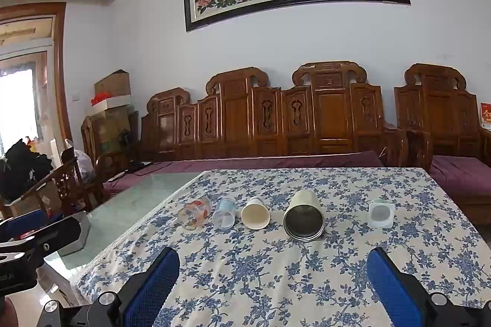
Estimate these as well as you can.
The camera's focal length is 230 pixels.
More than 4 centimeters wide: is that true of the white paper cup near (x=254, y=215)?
Yes
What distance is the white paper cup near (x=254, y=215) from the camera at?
I'd estimate 56.6 centimeters.
